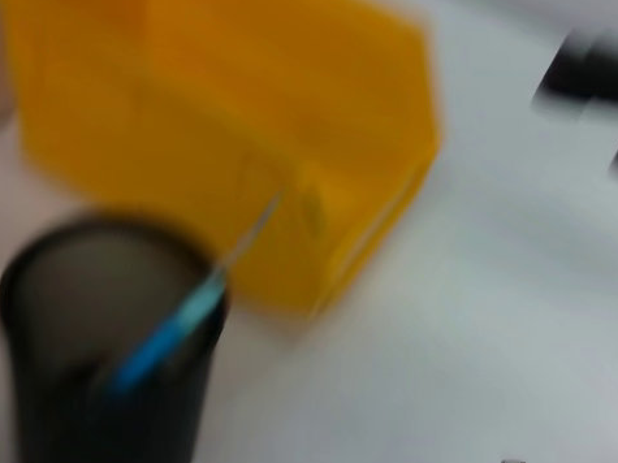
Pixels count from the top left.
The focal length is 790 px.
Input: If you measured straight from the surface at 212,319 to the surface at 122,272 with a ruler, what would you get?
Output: 5.2 cm.
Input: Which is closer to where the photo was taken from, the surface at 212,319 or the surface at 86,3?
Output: The surface at 212,319.
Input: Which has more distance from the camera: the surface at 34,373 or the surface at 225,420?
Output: The surface at 225,420.
